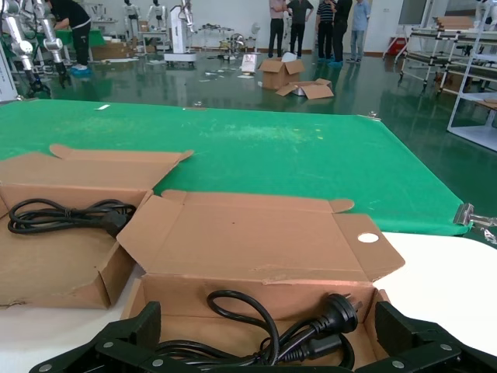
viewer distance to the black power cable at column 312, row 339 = 277 millimetres
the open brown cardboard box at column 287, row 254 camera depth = 355 millimetres
